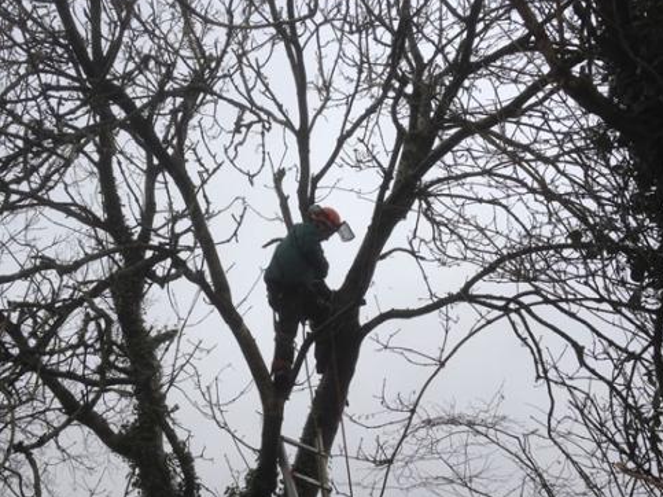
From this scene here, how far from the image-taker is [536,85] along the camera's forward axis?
526cm

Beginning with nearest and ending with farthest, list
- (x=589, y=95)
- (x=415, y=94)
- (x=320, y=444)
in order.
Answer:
(x=589, y=95), (x=320, y=444), (x=415, y=94)

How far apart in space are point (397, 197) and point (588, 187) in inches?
74.8

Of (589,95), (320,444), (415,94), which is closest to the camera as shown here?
(589,95)

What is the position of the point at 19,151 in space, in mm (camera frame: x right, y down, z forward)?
(-1684, -523, 4520)

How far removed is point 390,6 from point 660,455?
343 cm

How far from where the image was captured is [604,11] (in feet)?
12.9

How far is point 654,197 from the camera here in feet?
14.1

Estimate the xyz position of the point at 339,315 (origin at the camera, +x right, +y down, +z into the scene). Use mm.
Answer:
(51, 418, 5313)

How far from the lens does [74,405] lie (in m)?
6.40

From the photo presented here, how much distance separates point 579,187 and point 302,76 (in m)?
3.05

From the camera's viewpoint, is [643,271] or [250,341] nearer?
[643,271]

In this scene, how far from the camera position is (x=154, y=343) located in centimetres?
724

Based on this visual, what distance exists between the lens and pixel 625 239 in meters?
4.31

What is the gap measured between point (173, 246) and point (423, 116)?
2.30 m

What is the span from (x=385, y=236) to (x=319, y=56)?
1.70 metres

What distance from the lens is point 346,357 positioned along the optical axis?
20.3 feet

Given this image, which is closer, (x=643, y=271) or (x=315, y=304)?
(x=643, y=271)

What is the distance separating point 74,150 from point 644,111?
114 inches

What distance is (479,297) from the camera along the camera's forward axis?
557cm

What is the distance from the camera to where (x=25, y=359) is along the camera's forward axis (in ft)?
14.6

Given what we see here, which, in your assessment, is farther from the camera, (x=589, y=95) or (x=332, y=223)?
(x=332, y=223)

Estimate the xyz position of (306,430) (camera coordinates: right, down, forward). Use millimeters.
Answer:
(-179, 1313, 6109)
